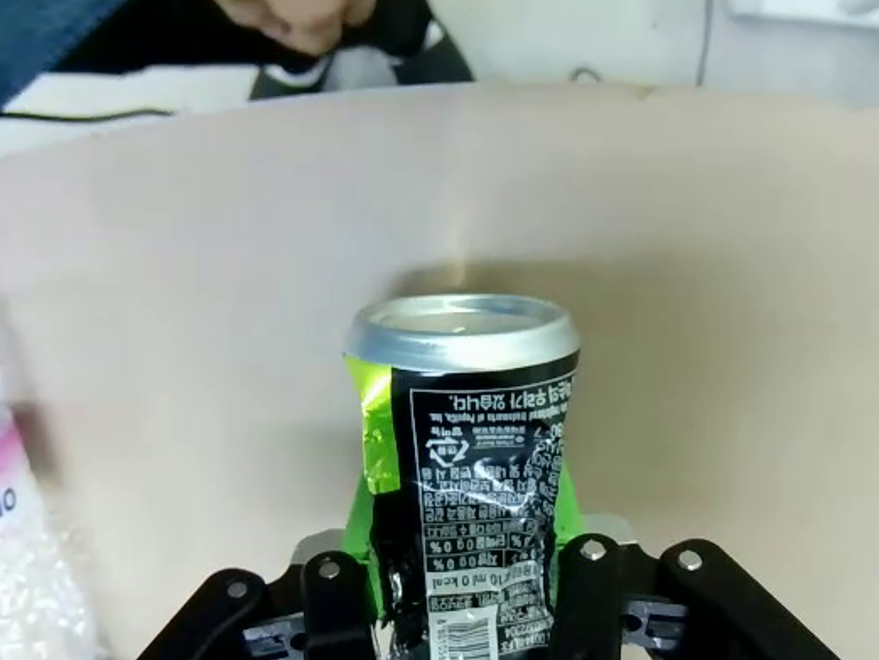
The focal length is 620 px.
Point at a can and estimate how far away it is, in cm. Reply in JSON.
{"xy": [464, 377], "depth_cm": 10.8}
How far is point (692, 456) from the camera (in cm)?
16.3
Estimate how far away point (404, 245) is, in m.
0.16
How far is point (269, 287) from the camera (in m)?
0.16
